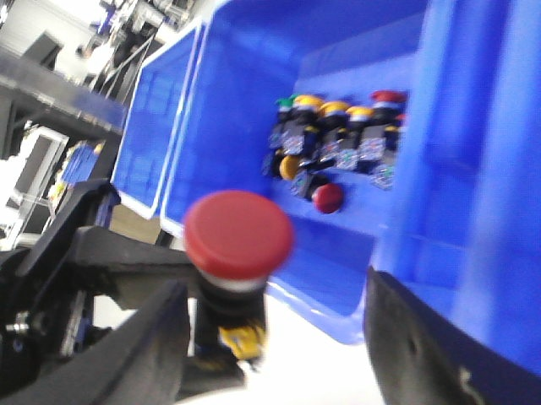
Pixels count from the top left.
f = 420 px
The forward distance from the fingertips along the approach axis to the red button at pixel x=237, y=232 is 1 inch.
In the photo, the red button at pixel x=237, y=232 is found to the left of the gripper.
